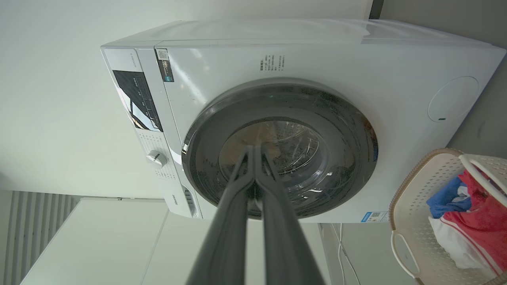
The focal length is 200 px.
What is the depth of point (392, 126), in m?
0.458
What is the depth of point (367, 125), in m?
0.401
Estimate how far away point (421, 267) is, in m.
0.447
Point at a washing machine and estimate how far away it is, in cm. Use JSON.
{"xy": [351, 92], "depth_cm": 40.9}
